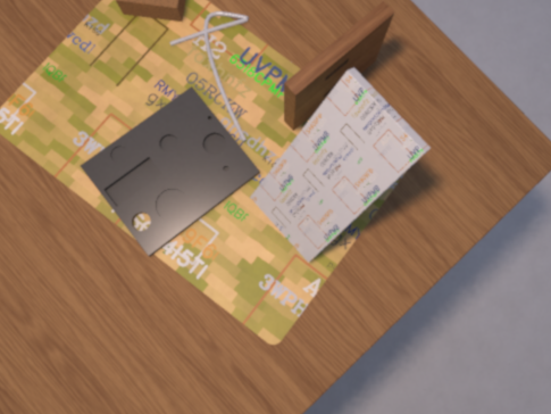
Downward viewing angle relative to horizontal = 80°
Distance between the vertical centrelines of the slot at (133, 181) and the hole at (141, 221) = 6cm
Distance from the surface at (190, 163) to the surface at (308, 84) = 22cm
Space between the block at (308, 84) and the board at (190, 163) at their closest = 8cm
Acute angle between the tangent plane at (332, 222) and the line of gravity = 39°
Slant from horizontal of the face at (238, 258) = 0°
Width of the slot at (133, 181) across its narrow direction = 3cm
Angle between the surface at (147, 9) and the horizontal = 89°
